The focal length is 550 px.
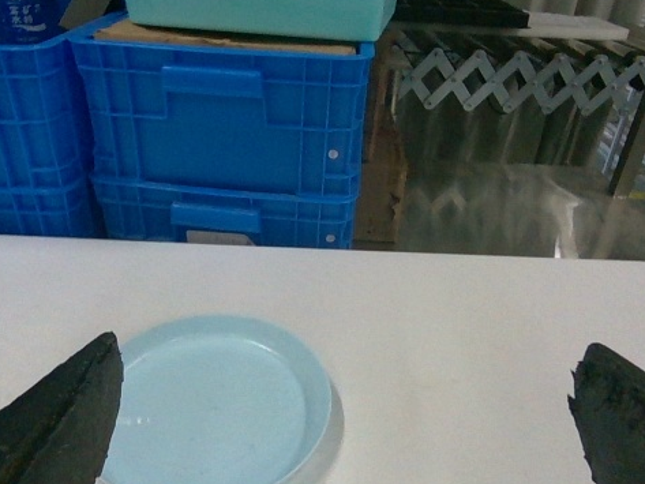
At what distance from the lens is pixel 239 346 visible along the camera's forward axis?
0.47 metres

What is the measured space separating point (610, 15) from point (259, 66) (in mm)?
1945

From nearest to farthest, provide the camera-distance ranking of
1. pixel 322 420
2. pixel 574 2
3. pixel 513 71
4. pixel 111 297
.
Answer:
pixel 322 420
pixel 111 297
pixel 513 71
pixel 574 2

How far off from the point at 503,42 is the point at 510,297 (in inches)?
44.27

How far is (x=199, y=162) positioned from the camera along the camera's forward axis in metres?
0.61

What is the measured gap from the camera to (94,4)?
0.69m

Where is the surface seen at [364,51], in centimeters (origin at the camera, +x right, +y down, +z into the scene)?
(4.4, -20.2, 57.5)

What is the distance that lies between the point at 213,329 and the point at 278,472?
149 millimetres

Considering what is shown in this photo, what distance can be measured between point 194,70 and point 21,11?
446 millimetres

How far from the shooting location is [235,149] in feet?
1.96

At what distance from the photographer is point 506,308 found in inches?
21.48

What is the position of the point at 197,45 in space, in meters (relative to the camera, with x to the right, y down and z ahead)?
(-0.128, -0.200, 0.546)

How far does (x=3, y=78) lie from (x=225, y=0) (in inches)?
9.59

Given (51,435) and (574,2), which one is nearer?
(51,435)

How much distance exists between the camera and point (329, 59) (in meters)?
0.54

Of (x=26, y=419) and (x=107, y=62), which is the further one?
(x=107, y=62)

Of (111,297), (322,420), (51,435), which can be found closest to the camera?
(51,435)

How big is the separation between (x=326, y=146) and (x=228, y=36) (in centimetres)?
17.8

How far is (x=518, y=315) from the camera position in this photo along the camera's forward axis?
1.767 feet

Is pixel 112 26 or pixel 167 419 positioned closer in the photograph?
pixel 167 419

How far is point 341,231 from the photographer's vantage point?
64.3 cm

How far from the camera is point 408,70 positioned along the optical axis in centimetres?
141.9

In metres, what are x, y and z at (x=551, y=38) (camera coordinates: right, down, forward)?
(0.647, -0.577, 1.562)
